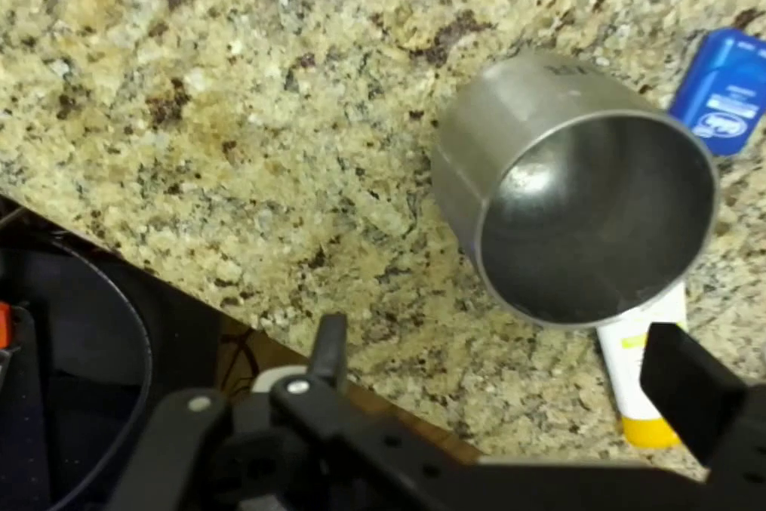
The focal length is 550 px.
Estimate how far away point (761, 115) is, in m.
0.256
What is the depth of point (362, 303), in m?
0.315
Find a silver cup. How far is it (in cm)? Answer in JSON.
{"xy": [574, 176], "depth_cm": 26.5}
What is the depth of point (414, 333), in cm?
32.9
